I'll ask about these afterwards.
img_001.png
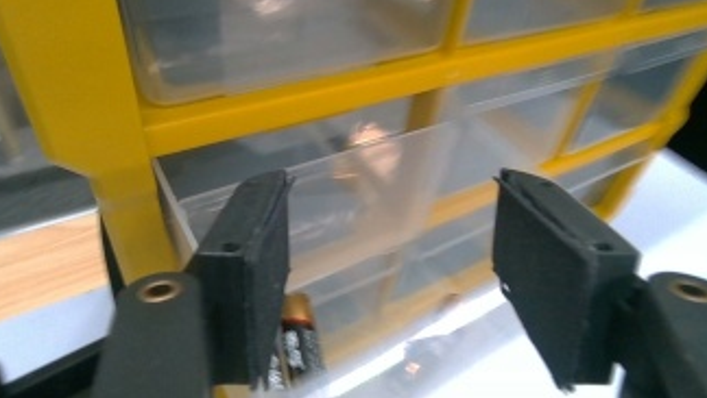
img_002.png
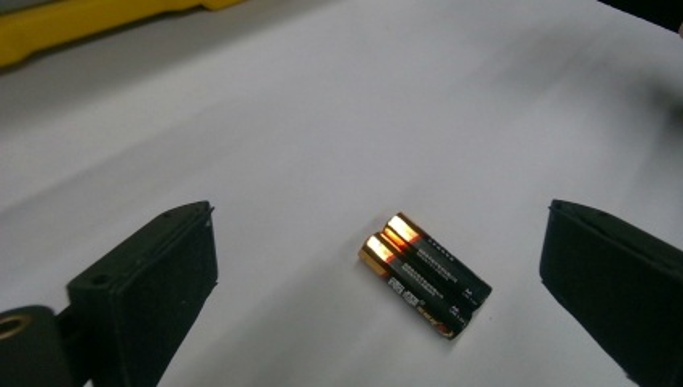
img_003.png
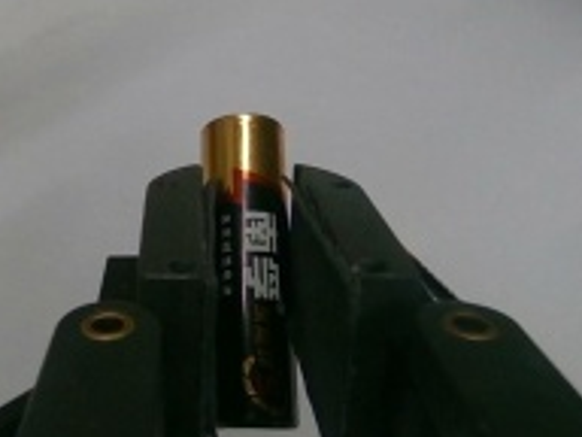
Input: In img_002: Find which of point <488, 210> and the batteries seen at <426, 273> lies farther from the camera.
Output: Point <488, 210>
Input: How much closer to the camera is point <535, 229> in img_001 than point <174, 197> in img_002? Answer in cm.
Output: 7.2 cm
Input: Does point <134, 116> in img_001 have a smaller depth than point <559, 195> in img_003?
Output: Yes
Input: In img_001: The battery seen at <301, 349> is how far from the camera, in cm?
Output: 18.2 cm
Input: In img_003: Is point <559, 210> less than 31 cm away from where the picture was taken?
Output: Yes
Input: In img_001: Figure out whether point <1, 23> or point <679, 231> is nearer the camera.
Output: Point <1, 23>
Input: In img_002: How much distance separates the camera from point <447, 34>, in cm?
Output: 26.6 cm
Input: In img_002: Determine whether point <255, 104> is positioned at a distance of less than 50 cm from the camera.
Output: Yes
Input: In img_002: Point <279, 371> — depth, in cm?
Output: 12.5 cm
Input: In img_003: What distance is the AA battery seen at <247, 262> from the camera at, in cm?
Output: 8.8 cm
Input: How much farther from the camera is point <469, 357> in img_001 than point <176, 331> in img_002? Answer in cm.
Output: 26.0 cm
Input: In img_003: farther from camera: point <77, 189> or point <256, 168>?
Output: Point <77, 189>
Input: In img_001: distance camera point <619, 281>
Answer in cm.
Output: 7.3 cm
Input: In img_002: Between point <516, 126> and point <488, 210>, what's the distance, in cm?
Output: 7.1 cm
